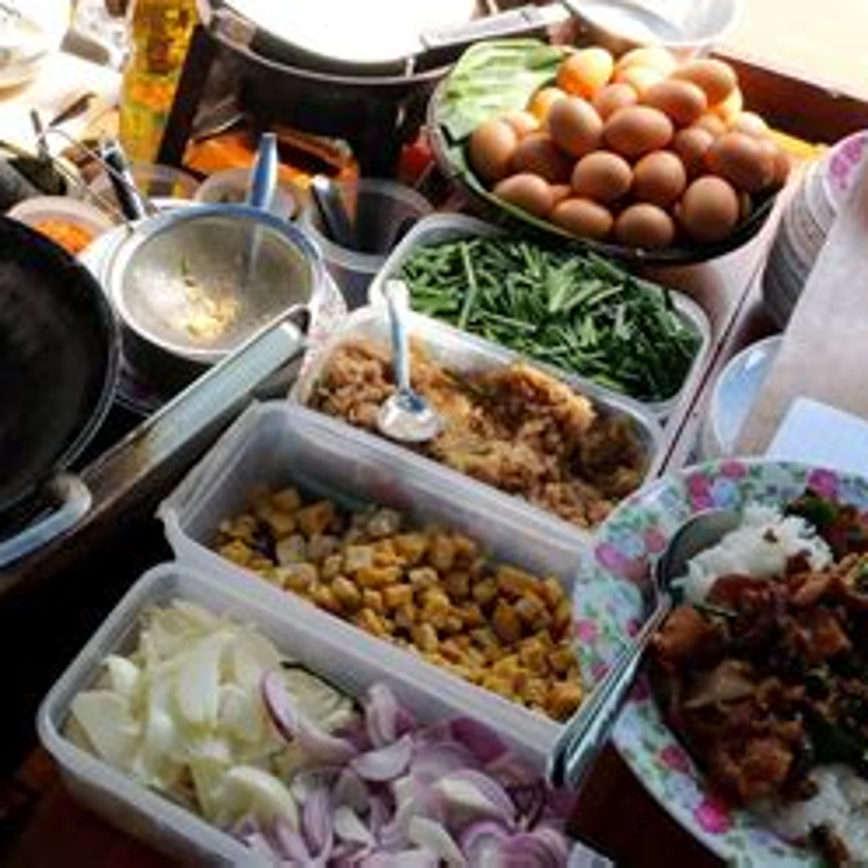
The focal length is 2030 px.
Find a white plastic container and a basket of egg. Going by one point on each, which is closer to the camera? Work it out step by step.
White plastic container: pixel (365, 484), depth ~ 142.9 cm
Basket of egg: pixel (607, 148), depth ~ 160.5 cm
Depths: 142.9 < 160.5
Answer: white plastic container
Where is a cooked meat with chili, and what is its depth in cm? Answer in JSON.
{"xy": [810, 663], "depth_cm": 98.9}
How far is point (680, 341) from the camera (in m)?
1.524
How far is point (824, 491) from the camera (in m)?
1.064
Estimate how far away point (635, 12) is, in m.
1.793
